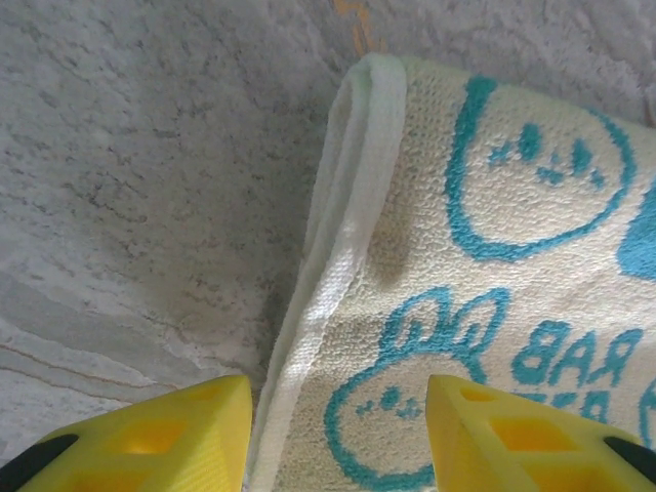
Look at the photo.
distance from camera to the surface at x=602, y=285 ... 115 mm.
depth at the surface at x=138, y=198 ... 87 mm.
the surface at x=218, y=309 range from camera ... 103 mm.
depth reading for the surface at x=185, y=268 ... 96 mm.
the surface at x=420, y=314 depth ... 100 mm.
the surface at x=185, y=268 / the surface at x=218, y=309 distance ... 14 mm.
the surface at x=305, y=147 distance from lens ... 93 mm.
